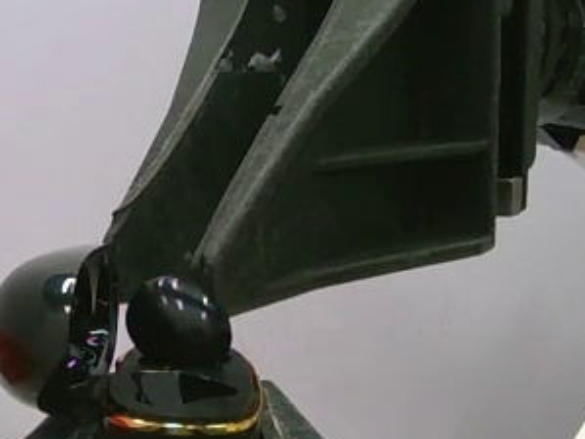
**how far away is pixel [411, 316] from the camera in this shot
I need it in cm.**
I'd estimate 70.6 centimetres.

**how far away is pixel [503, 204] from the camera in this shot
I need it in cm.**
I'd estimate 19.1 centimetres.

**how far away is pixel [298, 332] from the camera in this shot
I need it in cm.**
I'd estimate 71.5 centimetres.

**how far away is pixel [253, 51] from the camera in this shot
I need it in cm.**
I'd estimate 18.1 centimetres.

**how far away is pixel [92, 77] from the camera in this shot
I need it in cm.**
I'd estimate 69.6 centimetres.

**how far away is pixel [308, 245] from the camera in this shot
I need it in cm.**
I'd estimate 15.0 centimetres.

